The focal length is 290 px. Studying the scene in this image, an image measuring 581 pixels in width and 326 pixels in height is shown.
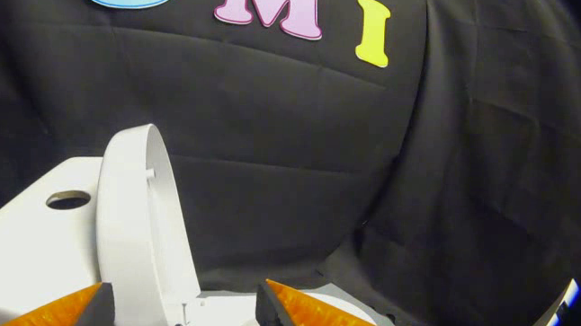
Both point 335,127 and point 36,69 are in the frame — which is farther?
point 335,127

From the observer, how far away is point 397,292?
115.9 cm

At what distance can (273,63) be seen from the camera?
0.82m

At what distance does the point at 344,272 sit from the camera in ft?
4.23

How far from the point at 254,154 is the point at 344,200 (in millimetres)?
477

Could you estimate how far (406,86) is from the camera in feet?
3.70

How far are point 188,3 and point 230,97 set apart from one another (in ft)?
1.08

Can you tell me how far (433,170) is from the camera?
113.0 cm

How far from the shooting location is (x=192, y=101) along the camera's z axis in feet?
2.42

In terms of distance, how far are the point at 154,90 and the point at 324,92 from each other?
1.725 feet

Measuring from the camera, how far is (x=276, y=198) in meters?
0.98

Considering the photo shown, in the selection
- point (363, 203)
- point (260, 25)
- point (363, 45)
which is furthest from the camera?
point (363, 203)

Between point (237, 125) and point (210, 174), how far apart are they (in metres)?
0.18

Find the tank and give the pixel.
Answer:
[19,264]

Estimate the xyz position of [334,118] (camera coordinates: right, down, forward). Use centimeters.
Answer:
(15.3, -16.9, 98.2)

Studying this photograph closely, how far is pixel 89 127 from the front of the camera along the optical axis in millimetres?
624

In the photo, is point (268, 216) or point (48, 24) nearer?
point (48, 24)

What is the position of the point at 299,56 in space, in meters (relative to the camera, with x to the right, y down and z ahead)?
(0.046, -0.369, 0.855)
